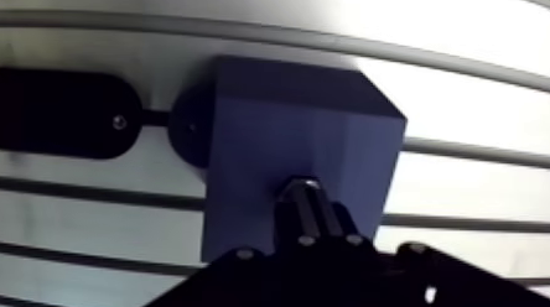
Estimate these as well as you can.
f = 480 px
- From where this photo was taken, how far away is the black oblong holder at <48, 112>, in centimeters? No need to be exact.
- 22 cm
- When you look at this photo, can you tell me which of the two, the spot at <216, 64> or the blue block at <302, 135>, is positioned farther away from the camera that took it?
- the spot at <216, 64>
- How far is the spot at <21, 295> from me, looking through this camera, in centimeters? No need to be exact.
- 29 cm
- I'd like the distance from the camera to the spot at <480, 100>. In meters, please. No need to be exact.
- 0.26 m
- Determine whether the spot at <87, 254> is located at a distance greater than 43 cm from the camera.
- no
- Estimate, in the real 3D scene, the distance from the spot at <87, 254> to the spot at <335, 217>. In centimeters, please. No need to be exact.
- 19 cm
